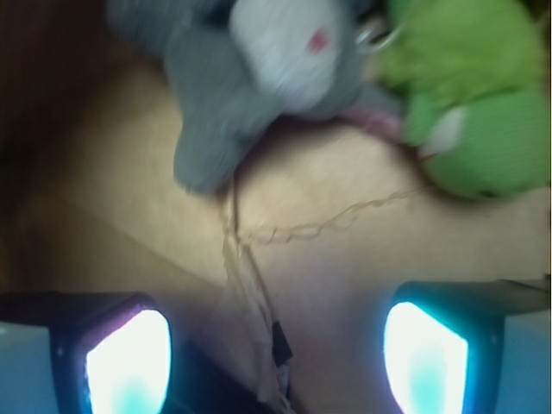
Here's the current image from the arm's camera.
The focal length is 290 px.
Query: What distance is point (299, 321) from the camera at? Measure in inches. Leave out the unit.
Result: 3.8
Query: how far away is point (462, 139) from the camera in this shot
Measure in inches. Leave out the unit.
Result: 2.8
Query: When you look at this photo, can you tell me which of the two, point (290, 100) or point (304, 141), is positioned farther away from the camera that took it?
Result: point (304, 141)
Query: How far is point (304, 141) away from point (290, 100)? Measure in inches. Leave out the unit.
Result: 1.0
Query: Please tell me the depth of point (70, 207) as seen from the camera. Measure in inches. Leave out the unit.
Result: 4.6
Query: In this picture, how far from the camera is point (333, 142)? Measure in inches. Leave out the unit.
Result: 3.8
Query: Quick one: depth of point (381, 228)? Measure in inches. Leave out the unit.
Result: 3.7
